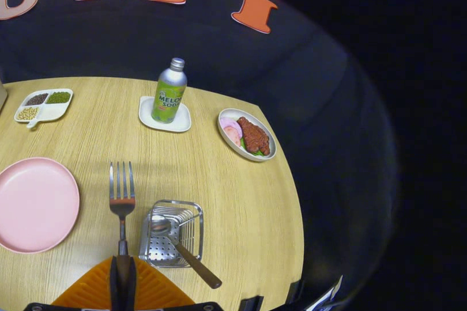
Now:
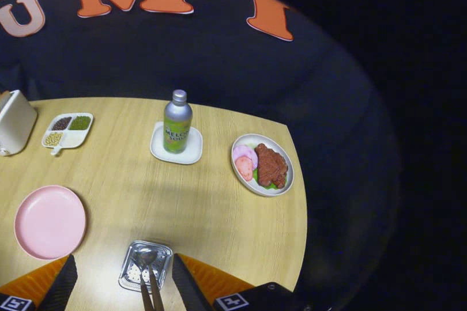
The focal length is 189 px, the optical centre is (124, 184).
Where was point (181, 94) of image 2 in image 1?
[180, 60]
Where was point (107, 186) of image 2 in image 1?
[97, 156]
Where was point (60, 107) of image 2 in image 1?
[35, 86]
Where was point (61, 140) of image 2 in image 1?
[38, 113]
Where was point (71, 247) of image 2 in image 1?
[65, 231]
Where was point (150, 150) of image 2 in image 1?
[139, 119]
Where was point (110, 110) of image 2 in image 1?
[90, 87]
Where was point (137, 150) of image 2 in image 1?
[125, 120]
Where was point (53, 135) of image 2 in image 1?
[28, 110]
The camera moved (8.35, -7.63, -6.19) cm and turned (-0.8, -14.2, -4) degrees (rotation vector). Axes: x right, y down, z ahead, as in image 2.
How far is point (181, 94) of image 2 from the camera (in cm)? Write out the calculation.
In image 1: (180, 60)
Lens distortion: too large to triangulate
Estimated depth ≈ 29.1 cm
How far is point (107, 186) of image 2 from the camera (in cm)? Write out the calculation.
In image 1: (97, 156)
Lens distortion: too large to triangulate
Estimated depth ≈ 43.8 cm
